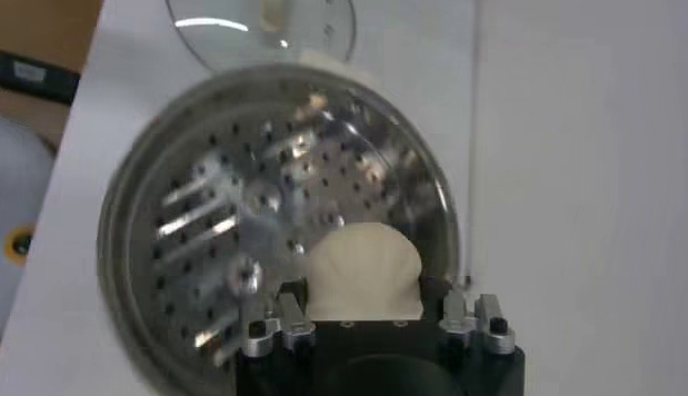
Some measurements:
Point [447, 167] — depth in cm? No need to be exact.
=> ~63 centimeters.
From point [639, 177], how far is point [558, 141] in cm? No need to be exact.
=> ~12 centimeters.
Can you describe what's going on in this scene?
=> A black gripper with metal fittings is holding a pale, rounded, pleated item that looks like a steamed bun, above a shiny metal pan with many small holes. A clear, round lid with a metallic-looking rim lies partly in view beyond the pan. Everything is seen from above against a white surface.
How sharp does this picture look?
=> Rather blurry and soft
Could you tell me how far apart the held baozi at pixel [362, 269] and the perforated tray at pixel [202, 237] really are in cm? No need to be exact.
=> ~18 centimeters.
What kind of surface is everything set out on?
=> Things are set out on a plain, white, flat surface that looks like a tabletop.
